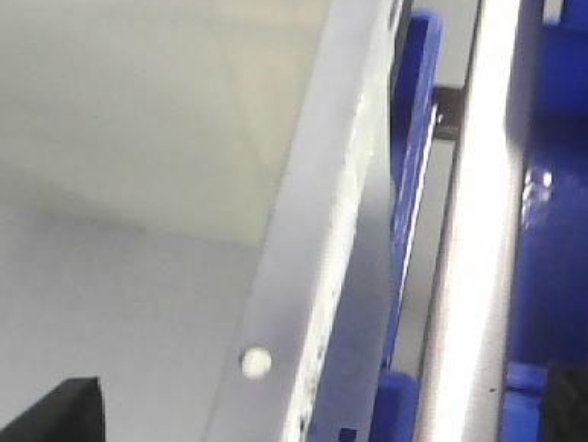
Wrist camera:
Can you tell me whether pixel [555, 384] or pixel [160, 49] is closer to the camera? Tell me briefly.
The closer one is pixel [555, 384].

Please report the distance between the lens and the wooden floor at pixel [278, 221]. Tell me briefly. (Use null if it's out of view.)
null

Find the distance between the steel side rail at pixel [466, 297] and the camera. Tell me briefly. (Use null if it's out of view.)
Around 362 mm.

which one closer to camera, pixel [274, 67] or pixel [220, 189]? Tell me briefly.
That would be pixel [274, 67].

